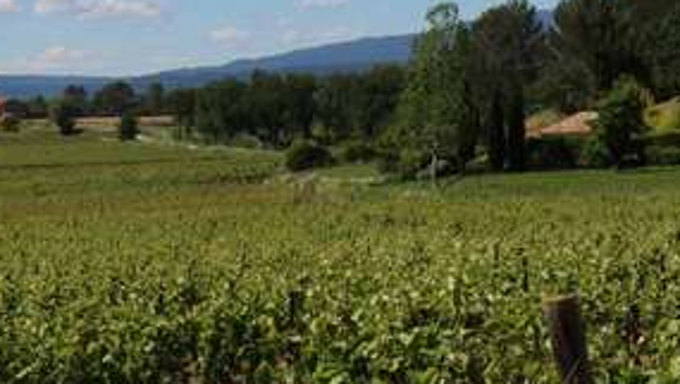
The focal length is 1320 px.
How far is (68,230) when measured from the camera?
4922cm

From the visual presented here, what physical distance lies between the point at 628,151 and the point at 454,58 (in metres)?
11.2

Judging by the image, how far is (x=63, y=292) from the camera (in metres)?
18.4

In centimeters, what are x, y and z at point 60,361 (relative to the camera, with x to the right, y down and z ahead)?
(-248, 151, 1159)

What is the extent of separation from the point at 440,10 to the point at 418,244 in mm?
45317

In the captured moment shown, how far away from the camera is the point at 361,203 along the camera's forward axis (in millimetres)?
56846

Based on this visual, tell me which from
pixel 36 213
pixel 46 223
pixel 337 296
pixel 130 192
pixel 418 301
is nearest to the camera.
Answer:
pixel 418 301

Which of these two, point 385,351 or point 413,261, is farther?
point 413,261

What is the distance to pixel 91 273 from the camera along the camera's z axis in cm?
2297

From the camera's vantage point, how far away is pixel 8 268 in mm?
28342

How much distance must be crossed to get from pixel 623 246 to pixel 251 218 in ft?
100

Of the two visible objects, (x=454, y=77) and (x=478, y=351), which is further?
(x=454, y=77)

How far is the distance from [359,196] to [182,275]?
148 ft

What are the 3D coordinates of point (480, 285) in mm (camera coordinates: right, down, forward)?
(1536, 1017, 14364)

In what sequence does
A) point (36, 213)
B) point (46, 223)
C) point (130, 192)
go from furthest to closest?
point (130, 192) > point (36, 213) > point (46, 223)

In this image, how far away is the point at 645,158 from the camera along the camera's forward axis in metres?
68.6

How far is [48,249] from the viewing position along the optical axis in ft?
122

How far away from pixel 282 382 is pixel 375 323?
1.00 m

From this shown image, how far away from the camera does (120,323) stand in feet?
41.8

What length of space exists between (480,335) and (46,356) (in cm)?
447

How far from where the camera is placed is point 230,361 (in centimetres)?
1420

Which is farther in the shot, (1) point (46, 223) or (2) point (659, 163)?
(2) point (659, 163)

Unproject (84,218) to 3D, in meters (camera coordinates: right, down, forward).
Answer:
(-11.20, 1.15, 57.47)
